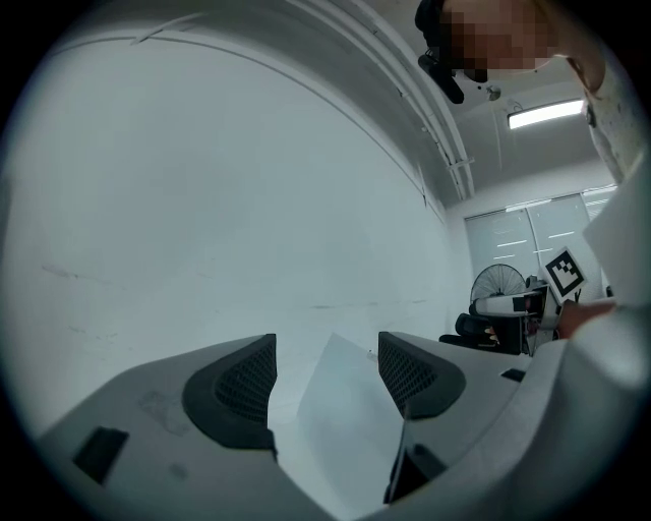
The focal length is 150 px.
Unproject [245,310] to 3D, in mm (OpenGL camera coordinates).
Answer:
(-200, -127, -337)

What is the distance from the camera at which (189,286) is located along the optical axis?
26.7cm

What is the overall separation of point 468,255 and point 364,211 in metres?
2.408

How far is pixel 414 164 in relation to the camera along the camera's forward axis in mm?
1581

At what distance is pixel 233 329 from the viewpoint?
12.26 inches

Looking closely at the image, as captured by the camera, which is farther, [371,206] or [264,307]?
[371,206]

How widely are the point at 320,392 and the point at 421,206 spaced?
5.342ft

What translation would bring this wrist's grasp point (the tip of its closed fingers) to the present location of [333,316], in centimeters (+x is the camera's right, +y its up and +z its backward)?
(0.9, -14.1, -38.4)

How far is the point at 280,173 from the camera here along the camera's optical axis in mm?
446

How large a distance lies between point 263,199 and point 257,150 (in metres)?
0.182

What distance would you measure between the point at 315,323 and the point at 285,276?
6.83 inches

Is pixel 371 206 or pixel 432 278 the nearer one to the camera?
pixel 371 206

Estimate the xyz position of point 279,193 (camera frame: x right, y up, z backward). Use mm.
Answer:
(-148, 198, -435)

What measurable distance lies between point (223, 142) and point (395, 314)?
0.994 meters

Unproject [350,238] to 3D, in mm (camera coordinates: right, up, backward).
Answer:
(89, 80, -601)

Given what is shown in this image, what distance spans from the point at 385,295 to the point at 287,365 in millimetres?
518

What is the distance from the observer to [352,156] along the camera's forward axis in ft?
2.337

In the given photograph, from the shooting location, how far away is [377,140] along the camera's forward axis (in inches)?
37.40

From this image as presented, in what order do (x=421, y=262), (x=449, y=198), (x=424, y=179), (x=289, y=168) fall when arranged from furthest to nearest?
(x=449, y=198) → (x=424, y=179) → (x=421, y=262) → (x=289, y=168)

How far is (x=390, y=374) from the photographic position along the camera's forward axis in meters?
0.076

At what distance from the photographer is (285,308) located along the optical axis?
40.0cm

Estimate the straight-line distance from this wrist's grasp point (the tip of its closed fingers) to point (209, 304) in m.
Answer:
0.332

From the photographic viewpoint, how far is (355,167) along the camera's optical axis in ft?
2.328

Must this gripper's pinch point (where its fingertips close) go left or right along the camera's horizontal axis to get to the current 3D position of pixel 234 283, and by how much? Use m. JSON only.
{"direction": "left", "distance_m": 0.231}

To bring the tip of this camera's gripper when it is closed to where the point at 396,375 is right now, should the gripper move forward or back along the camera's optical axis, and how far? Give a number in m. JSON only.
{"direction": "back", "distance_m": 0.040}

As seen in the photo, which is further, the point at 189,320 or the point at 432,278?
the point at 432,278

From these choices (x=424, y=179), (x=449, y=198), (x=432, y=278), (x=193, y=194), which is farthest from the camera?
(x=449, y=198)
